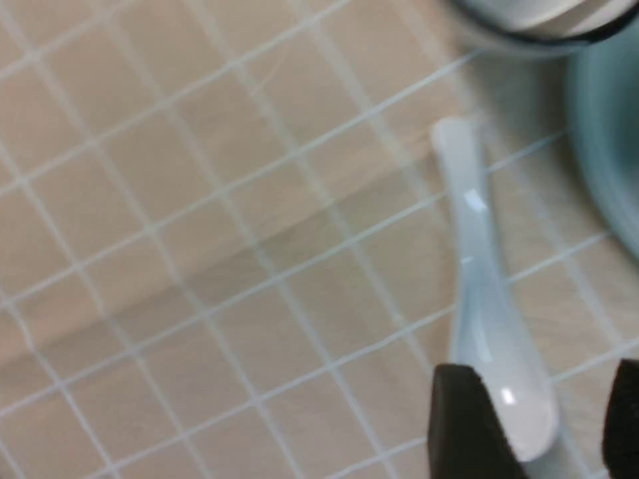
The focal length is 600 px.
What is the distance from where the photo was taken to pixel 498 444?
88mm

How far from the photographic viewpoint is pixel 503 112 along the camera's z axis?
25.6cm

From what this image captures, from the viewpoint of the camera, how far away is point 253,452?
0.910 ft

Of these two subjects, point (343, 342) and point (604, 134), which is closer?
point (604, 134)

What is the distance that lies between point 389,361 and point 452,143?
9.9 centimetres

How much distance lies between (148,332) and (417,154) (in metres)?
0.145

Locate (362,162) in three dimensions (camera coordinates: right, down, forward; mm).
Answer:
(19, -33, 262)

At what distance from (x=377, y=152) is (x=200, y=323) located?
0.110 metres

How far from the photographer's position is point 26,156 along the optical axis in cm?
27.2

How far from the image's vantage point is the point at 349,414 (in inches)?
10.70

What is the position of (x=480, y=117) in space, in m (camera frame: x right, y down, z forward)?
(0.068, -0.052, 0.257)

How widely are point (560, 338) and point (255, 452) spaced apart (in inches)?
5.75

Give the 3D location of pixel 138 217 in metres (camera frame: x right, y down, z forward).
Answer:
(-0.081, -0.010, 0.271)

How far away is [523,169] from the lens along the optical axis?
0.257 m

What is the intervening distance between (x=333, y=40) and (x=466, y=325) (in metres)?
0.134

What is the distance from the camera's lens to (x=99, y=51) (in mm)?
267

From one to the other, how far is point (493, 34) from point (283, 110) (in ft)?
0.336

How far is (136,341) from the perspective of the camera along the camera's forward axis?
27.6 cm

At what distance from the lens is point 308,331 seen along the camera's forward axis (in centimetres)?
27.0

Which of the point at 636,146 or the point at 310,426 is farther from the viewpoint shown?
the point at 310,426

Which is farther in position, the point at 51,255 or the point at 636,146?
the point at 51,255
